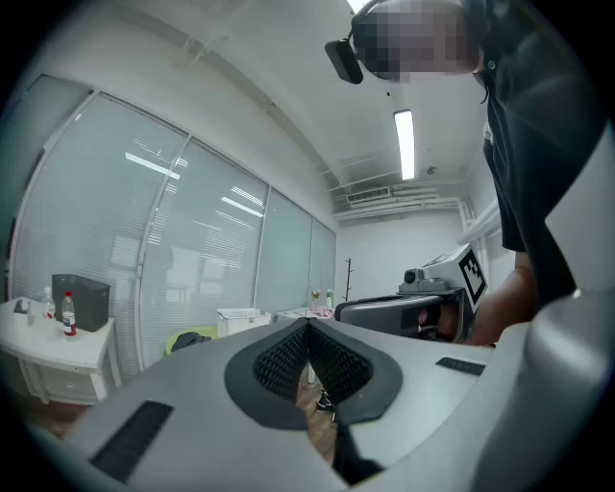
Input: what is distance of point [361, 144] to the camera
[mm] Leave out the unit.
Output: 2110
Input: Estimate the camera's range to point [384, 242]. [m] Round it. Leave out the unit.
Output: 3.05
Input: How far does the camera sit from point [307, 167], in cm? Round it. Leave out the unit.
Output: 260
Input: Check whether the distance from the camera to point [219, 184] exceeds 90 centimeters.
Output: Yes
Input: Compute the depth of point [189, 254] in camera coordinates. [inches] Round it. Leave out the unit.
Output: 40
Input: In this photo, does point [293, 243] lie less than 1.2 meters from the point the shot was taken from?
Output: No
